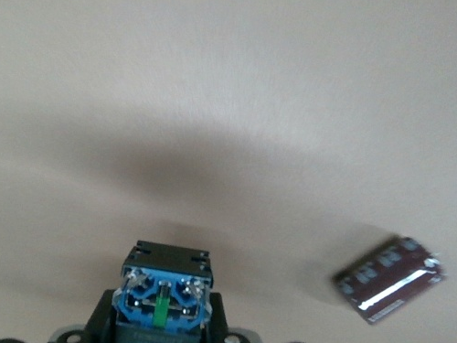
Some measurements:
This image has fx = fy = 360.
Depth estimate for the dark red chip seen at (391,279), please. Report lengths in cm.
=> 20.2 cm
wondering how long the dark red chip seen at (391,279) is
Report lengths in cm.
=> 5.3 cm
